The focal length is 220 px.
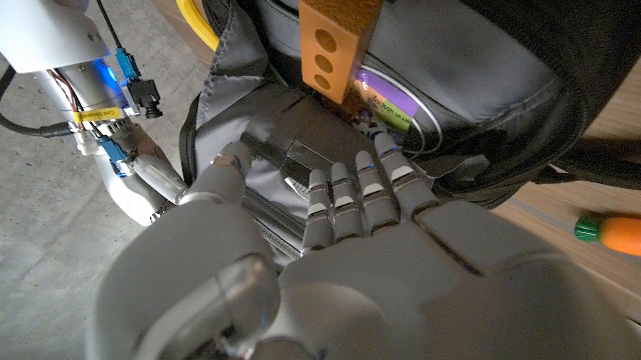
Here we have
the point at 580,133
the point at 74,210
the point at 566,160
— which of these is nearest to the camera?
the point at 580,133

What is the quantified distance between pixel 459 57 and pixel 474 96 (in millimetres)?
35

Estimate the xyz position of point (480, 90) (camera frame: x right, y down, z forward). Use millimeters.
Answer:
(126, -67, 170)

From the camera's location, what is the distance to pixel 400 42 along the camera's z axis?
0.187 m

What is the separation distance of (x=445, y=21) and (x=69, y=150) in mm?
999

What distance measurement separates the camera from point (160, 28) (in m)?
0.697

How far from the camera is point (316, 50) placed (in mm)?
199

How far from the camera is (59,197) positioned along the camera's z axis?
718 mm

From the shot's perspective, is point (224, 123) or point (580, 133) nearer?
point (580, 133)

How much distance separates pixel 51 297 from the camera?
32.74 inches

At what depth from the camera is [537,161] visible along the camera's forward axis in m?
0.122

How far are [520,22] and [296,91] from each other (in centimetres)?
22.7

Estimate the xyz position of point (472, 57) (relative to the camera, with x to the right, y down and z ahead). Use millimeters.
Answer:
(108, -81, 153)

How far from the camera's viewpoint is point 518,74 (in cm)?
14.2

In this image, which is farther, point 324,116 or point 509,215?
point 509,215

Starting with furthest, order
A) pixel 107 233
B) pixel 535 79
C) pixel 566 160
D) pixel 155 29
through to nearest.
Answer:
pixel 107 233
pixel 155 29
pixel 566 160
pixel 535 79

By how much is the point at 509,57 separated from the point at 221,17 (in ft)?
0.823

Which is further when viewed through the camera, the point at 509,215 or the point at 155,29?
the point at 155,29

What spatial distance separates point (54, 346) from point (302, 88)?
1434mm

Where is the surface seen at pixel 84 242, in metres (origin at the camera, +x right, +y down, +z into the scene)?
(-0.865, 0.195, 0.834)

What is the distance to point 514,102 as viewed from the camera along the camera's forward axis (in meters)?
0.159

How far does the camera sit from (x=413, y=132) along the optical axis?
0.266m

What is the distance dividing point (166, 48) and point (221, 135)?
2.321ft
